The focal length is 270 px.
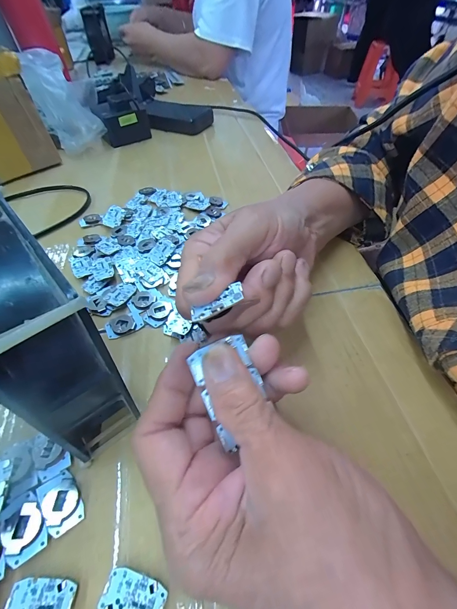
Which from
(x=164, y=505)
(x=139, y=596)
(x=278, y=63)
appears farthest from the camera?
(x=278, y=63)

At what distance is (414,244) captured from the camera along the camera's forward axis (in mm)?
248

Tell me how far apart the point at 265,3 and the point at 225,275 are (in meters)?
0.886

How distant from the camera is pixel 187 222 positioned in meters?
0.307

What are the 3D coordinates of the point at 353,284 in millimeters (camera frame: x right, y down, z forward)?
(117, -19, 256)

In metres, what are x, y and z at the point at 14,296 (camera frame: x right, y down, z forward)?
(-0.083, -0.003, 0.106)

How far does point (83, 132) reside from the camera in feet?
1.336

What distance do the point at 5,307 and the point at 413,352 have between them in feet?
0.831

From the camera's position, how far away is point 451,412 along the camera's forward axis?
0.604 ft

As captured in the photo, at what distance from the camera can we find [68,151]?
1.367ft

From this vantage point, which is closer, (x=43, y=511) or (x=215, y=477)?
(x=215, y=477)

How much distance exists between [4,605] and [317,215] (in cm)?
29.4

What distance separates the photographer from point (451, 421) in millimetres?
181

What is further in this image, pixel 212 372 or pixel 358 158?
pixel 358 158

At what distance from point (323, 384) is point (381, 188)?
195mm

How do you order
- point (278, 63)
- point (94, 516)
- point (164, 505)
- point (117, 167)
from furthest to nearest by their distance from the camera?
point (278, 63) → point (117, 167) → point (94, 516) → point (164, 505)

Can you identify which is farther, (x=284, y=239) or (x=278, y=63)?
(x=278, y=63)

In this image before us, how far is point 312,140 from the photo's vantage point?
4.200 feet

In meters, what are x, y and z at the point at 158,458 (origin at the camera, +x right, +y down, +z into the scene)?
(-0.029, 0.064, 0.113)

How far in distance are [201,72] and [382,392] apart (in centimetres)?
84.8

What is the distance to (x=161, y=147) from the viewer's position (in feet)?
1.545

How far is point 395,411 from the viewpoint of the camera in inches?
7.35

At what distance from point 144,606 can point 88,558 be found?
1.46 inches
